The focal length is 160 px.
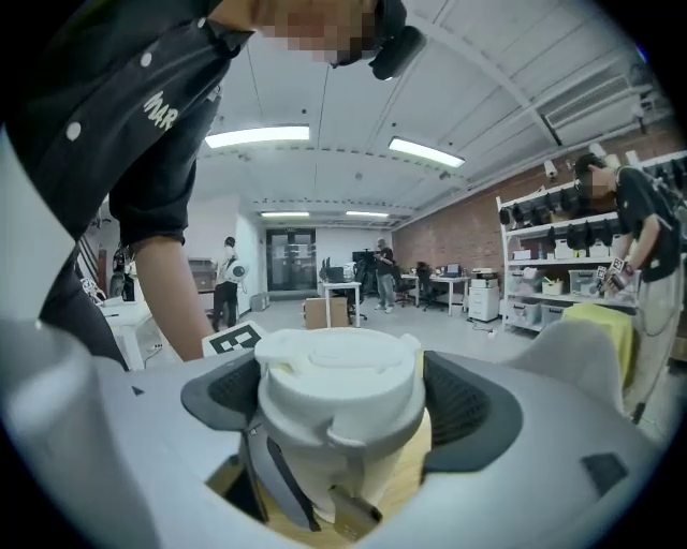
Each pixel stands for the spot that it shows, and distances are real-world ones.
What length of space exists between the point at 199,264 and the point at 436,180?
205.52 inches

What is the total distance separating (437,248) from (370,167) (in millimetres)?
2765

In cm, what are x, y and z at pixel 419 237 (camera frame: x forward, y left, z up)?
(471.7, -246.4, 99.4)

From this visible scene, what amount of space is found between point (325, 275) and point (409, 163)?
8.571ft

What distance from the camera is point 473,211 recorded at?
2.78 m

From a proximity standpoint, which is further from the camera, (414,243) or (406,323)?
(414,243)

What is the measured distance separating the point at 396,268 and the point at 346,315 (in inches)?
72.61

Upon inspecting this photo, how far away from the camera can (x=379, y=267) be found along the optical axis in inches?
146.83

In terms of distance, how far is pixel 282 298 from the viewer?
536.3cm

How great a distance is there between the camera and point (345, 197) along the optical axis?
163.38 inches

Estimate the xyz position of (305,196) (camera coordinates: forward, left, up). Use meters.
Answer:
(4.012, 0.888, 1.902)

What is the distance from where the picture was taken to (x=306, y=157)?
244.7 cm

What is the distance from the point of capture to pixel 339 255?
5.67 metres

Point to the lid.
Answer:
[338, 376]

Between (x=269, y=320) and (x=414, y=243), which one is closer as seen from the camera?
(x=269, y=320)

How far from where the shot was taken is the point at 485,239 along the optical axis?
2597 mm

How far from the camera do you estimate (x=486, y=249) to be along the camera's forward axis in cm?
258.8

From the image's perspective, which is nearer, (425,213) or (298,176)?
(298,176)
